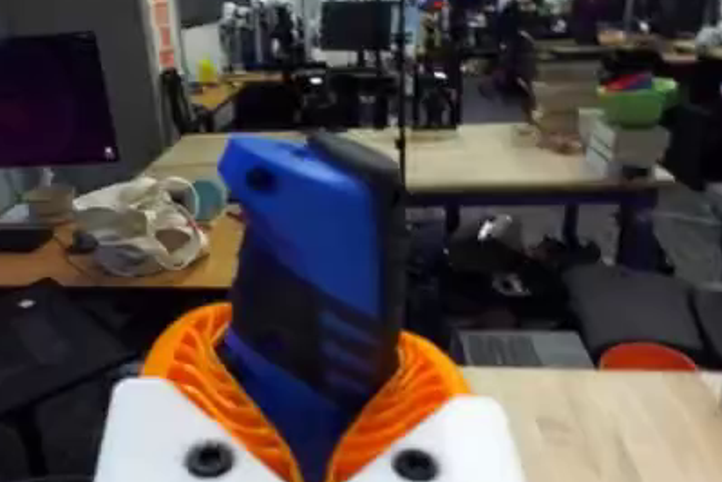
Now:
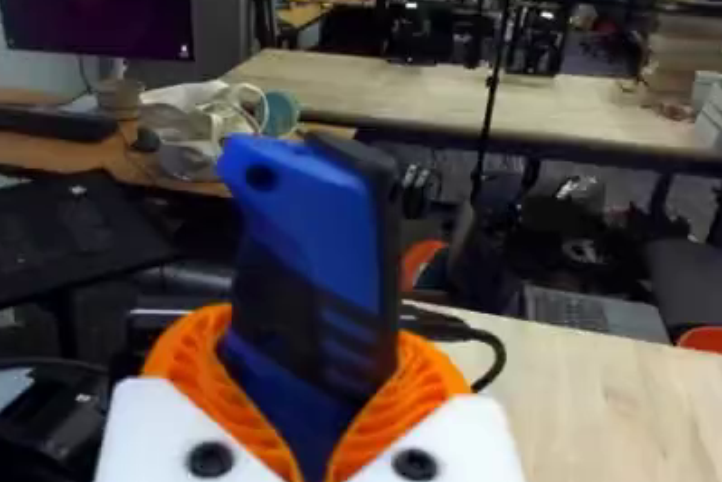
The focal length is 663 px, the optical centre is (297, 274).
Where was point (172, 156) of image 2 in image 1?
[111, 255]
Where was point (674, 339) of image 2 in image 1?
[596, 361]
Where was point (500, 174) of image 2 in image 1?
[425, 222]
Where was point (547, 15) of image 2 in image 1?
[440, 75]
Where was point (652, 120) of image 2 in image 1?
[549, 158]
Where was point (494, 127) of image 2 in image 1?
[410, 183]
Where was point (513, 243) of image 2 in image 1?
[445, 288]
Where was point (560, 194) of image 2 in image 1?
[481, 235]
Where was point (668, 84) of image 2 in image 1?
[557, 123]
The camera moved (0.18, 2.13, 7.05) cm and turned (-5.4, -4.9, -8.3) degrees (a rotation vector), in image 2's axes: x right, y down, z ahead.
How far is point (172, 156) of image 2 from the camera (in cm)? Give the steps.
Same point in image 1: (111, 255)
Lens distortion: small
Without the rotation = (111, 255) rotated by (5.4, 4.9, 8.3) degrees = (178, 171)
Disparity in y = 171 − 156 = 15 px
Pixels from centre = 171 − 274 = -103 px
Depth = (focal length × move down − pixels from centre × move ahead) / disparity = (663 × 2.13 − (-103) × 7.05) / 15 = (1412.19 − (-726.15)) / 15 = 2138.34 / 15 = 142.6 cm
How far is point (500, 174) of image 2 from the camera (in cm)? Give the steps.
Same point in image 1: (425, 222)
Lens distortion: small
Without the rotation = (425, 222) rotated by (5.4, 4.9, 8.3) degrees = (498, 181)
Disparity in y = 181 − 174 = 7 px, too small to triangulate
Depth by eye ≈ 311.1 cm
